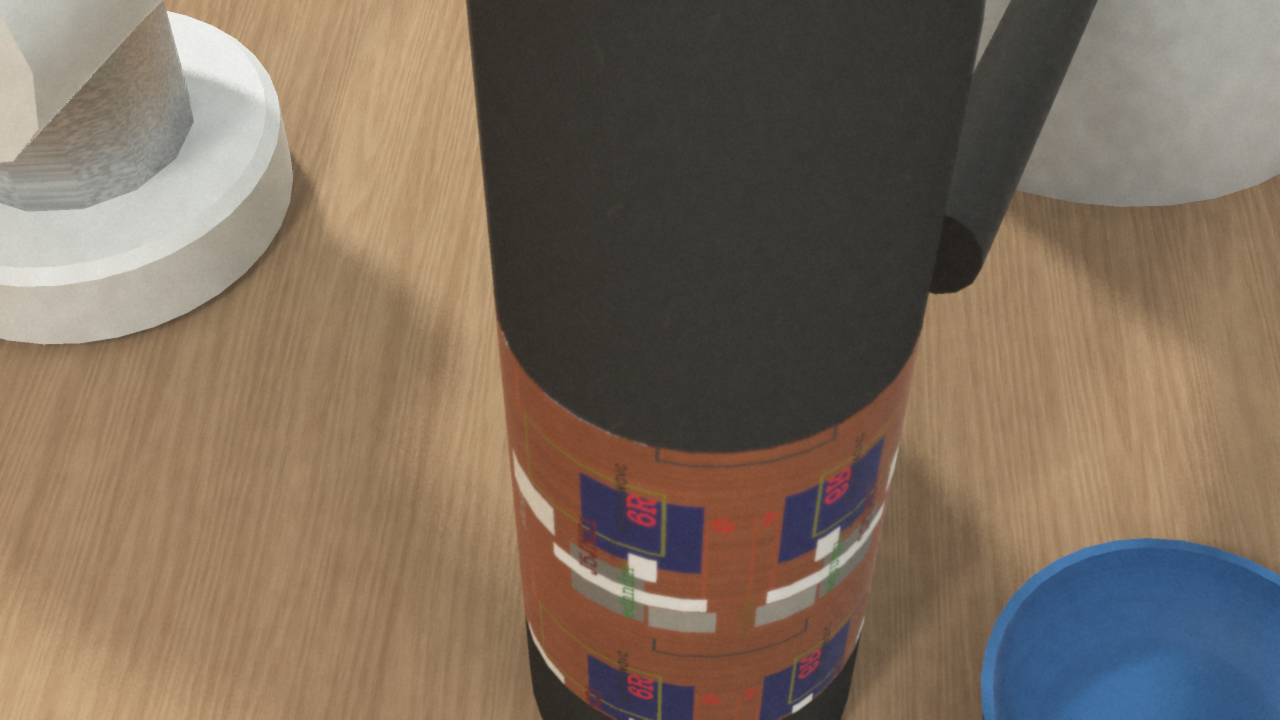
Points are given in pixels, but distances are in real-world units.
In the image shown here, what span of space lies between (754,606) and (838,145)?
13.3 centimetres

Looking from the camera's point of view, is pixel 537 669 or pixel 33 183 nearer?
pixel 537 669

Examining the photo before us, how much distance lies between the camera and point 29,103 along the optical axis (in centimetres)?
45.5

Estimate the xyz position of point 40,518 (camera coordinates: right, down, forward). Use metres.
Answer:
(-0.175, 0.046, 0.498)

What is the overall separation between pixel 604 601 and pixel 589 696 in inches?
1.90

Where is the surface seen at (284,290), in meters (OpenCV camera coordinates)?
(-0.115, -0.023, 0.554)

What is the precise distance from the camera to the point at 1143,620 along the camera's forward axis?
467mm

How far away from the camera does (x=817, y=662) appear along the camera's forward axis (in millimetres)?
402

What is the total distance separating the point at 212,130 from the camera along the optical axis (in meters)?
0.551

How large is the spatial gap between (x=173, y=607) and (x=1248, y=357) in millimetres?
335

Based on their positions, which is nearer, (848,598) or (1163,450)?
(848,598)

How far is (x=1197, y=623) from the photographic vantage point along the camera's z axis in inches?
18.31

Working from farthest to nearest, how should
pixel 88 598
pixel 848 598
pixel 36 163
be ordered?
pixel 36 163, pixel 88 598, pixel 848 598

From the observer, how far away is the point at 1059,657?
46.1 centimetres

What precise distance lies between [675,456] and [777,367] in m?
0.031

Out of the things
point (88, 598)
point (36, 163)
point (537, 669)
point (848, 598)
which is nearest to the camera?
point (848, 598)

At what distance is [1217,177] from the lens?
0.573 m

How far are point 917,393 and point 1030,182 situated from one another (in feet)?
0.325

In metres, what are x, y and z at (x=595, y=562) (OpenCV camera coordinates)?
(-0.009, 0.043, 0.363)

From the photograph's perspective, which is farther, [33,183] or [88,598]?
[33,183]

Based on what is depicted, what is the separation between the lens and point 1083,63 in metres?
0.534

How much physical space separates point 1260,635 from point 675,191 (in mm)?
268

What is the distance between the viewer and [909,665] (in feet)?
1.535
